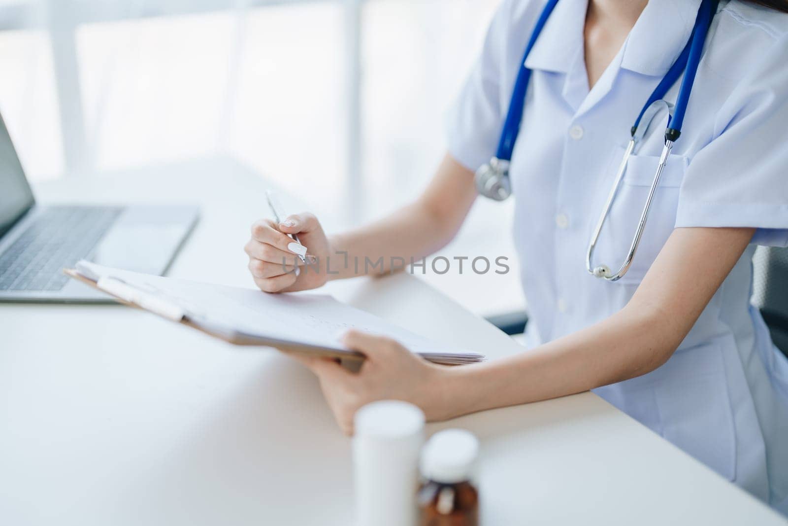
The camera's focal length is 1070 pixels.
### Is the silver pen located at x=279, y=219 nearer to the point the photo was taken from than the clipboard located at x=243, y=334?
no

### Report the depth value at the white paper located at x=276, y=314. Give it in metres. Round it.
0.93m

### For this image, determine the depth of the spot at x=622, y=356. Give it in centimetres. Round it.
93cm

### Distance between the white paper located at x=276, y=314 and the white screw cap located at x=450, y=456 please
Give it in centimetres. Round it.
30cm

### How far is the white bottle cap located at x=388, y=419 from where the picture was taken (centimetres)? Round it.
69cm

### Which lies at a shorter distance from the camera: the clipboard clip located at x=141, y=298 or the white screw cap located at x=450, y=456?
the white screw cap

